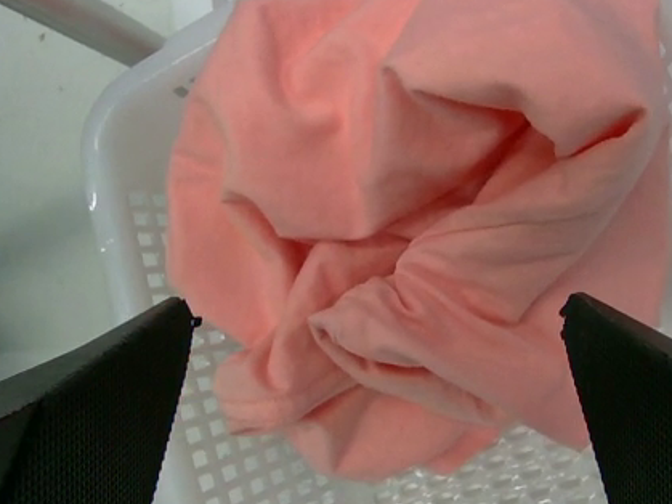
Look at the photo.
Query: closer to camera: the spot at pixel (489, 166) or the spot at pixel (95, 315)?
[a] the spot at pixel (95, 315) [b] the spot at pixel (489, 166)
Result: [b]
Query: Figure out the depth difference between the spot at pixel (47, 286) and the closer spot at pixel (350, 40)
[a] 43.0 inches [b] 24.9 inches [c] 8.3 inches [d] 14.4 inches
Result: [c]
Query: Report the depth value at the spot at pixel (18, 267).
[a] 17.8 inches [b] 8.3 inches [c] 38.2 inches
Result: [a]
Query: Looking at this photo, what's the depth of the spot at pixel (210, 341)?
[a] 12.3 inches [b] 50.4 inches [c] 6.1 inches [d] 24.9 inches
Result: [a]
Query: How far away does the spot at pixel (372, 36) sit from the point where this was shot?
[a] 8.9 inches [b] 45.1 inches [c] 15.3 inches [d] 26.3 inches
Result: [a]
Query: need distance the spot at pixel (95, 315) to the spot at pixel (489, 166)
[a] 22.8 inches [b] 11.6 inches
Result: [b]
